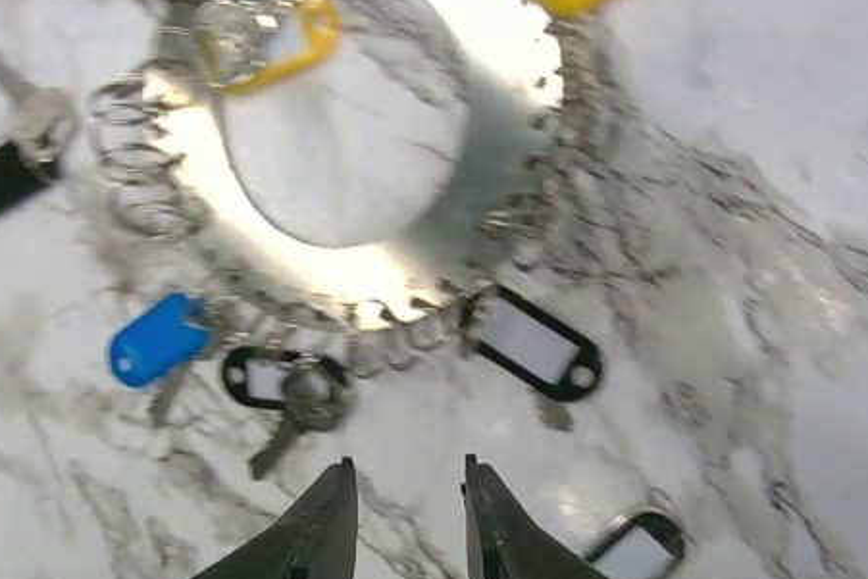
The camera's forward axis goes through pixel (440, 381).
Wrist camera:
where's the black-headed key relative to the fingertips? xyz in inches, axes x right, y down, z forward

(-6.2, -3.7, 5.1)

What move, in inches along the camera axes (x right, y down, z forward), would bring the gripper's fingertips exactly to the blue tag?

(-3.7, -1.4, 4.8)

